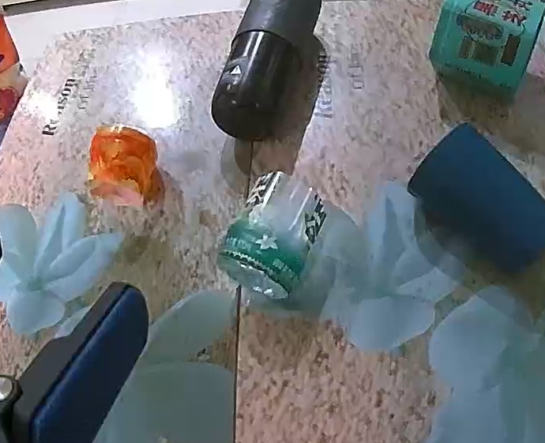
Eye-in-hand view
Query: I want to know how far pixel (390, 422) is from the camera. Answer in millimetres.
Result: Its depth is about 327 mm.
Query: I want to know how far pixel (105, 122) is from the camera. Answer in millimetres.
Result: Its depth is about 511 mm.
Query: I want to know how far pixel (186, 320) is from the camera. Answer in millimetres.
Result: Its depth is about 392 mm.
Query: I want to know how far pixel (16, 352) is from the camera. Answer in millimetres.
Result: Its depth is about 401 mm.
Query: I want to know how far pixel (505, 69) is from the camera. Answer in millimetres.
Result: Its depth is about 380 mm.
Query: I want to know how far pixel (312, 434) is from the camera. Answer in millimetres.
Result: Its depth is about 334 mm.
